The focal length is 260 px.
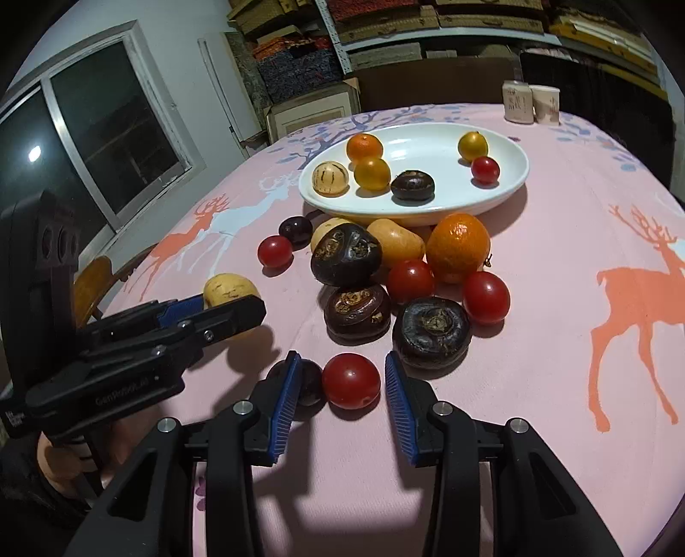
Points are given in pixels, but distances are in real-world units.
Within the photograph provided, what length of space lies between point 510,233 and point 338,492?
21.9 cm

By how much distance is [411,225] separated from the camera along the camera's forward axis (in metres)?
0.191

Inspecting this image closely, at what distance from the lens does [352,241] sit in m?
0.157

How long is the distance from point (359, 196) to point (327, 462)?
24.3cm

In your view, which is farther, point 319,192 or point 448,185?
point 319,192

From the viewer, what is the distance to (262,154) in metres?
0.579

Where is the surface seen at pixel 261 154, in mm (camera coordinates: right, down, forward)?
(-211, -349, 581)

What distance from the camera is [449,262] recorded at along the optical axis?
5.80 inches

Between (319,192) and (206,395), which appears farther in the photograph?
(319,192)

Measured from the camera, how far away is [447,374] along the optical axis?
0.130 meters

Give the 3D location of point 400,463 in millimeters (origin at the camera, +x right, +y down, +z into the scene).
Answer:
(27, 82, 106)

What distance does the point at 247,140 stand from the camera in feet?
4.598

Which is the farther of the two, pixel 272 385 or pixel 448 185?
pixel 448 185

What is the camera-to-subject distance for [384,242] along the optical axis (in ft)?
0.558

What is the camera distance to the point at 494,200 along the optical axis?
167 mm

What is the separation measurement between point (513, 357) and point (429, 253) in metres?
0.081

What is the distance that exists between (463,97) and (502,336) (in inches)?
53.78

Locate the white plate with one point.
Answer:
(505, 180)

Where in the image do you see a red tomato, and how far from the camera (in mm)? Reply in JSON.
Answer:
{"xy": [351, 380], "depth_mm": 117}
